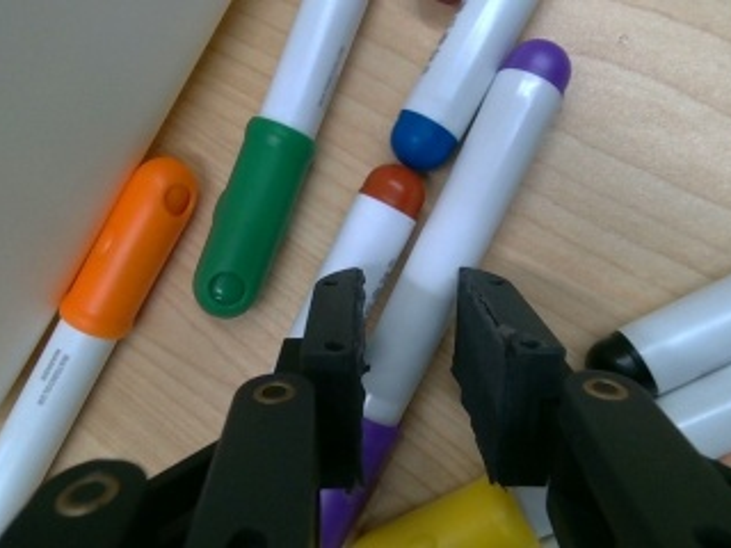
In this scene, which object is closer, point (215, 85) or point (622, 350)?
point (622, 350)

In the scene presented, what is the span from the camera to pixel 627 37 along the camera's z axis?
113mm

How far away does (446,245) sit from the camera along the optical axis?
0.110 m

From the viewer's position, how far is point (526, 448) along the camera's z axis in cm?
7.3

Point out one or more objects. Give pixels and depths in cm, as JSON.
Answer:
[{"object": "purple-capped marker", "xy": [467, 206], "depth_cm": 10.9}]

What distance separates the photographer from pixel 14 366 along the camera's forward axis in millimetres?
125

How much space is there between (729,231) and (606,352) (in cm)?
3.9

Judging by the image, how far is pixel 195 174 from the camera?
0.133m

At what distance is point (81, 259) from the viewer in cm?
12.2

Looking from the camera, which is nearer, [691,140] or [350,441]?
[350,441]

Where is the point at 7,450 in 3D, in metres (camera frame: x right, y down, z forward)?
(-0.091, 0.045, 0.126)

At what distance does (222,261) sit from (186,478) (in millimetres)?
59

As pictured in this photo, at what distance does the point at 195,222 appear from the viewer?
0.434ft

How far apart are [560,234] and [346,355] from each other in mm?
68

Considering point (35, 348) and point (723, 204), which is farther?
point (35, 348)

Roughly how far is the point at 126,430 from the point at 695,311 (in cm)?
14.1

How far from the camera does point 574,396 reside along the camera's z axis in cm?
6.6

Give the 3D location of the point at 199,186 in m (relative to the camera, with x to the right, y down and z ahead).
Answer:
(-0.044, -0.023, 0.132)
